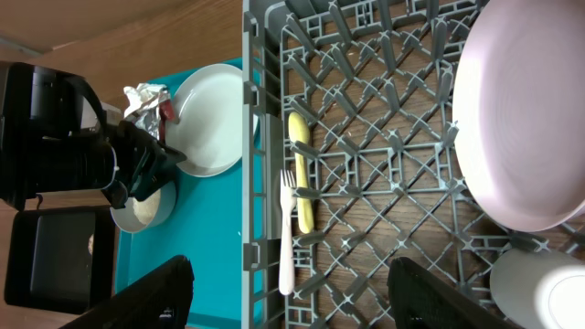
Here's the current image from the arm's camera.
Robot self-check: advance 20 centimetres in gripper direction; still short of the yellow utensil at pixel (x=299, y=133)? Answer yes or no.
yes
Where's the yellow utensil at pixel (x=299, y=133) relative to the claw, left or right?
right
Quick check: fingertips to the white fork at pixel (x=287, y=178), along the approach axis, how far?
0.277 metres
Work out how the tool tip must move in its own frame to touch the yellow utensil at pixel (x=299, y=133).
right: 0.010 metres, down: 0.056 metres, forward: 0.297 metres
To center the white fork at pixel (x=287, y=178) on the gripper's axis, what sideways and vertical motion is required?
left: 0.005 metres, down: 0.111 metres
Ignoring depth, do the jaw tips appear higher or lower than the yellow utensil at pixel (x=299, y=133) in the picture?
lower
